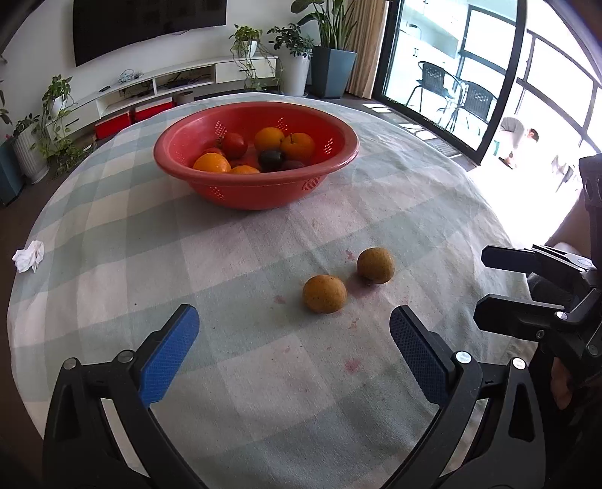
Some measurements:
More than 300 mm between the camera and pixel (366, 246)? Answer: nope
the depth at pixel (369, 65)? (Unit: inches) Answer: 74.1 in
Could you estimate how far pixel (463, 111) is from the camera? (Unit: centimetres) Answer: 162.1 cm
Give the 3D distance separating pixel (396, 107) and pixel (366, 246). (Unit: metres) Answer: 2.665 m
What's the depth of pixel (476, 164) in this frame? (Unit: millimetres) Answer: 1551 mm
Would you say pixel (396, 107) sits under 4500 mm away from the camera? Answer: yep
